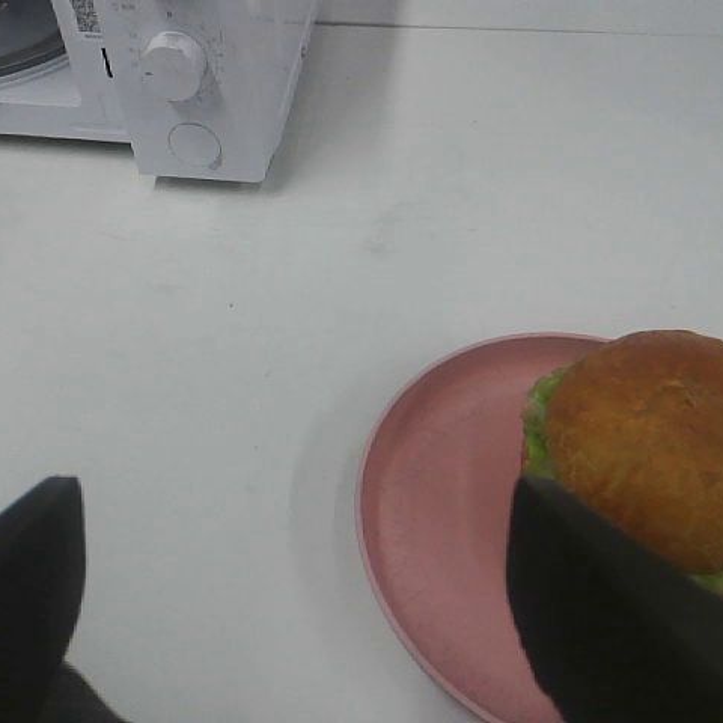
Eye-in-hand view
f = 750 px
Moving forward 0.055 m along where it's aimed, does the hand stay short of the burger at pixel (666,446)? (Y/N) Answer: Y
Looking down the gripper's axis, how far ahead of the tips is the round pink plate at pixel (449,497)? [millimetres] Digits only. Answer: 217
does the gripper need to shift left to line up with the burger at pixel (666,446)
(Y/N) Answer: N
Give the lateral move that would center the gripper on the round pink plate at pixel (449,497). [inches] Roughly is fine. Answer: 3 to the right
